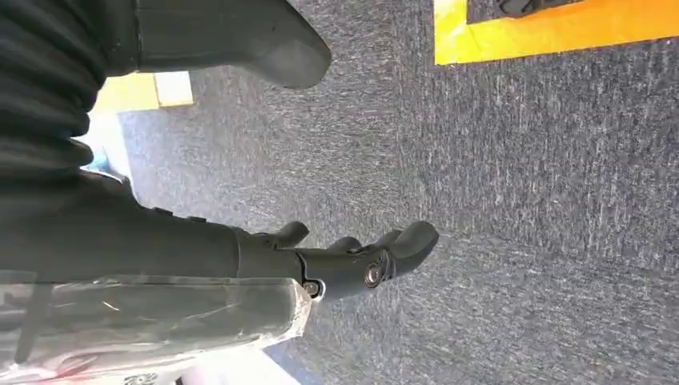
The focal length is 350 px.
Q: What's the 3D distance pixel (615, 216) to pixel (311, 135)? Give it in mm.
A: 671mm.
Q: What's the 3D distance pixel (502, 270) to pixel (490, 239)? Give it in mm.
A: 62mm.
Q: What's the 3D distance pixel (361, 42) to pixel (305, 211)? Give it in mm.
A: 507mm.
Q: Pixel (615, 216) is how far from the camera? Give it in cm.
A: 49.3cm.
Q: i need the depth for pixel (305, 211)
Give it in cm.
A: 104.2cm.
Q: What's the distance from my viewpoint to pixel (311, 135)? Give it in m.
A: 0.930m.
